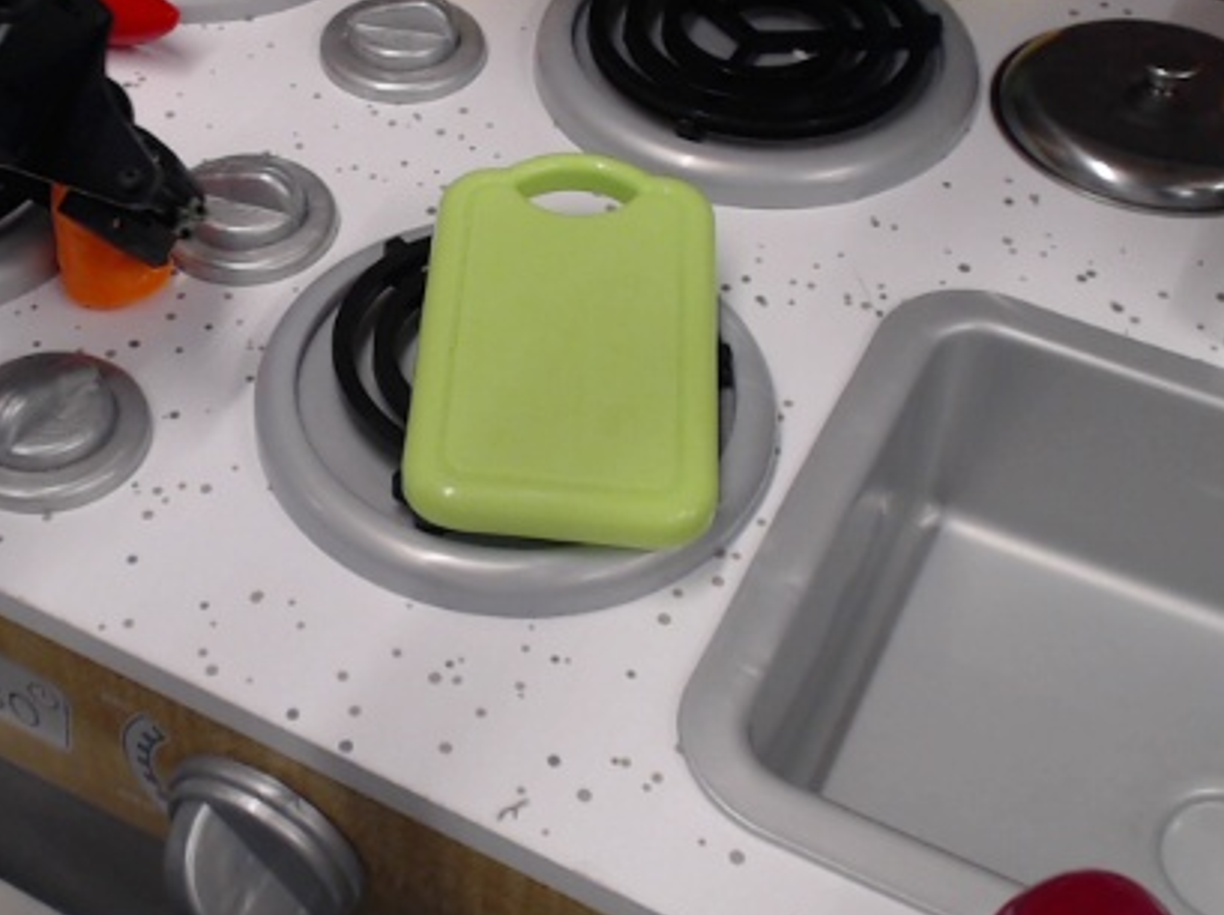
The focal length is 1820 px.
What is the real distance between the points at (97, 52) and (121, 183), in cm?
3.6
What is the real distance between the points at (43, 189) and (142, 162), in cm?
9.3
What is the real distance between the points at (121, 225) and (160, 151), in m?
0.021
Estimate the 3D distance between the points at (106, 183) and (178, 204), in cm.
2.1
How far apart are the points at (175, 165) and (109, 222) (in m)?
0.025
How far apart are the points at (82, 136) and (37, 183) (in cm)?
7.7
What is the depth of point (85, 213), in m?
0.450
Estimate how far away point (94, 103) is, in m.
0.440
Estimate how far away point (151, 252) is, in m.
0.474
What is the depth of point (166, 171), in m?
0.460
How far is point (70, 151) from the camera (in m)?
0.438
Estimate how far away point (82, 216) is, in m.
0.450
